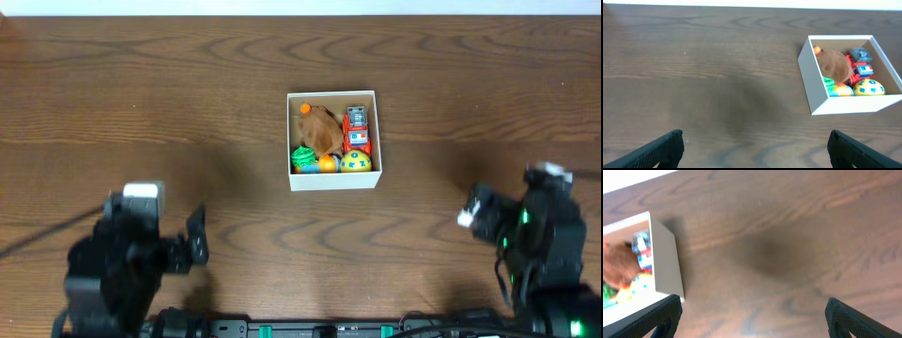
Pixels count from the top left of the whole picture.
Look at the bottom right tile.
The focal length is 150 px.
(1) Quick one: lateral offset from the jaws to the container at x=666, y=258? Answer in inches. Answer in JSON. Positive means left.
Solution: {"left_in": 7.2}
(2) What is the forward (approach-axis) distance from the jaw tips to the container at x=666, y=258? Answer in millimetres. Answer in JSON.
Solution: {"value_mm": 217}
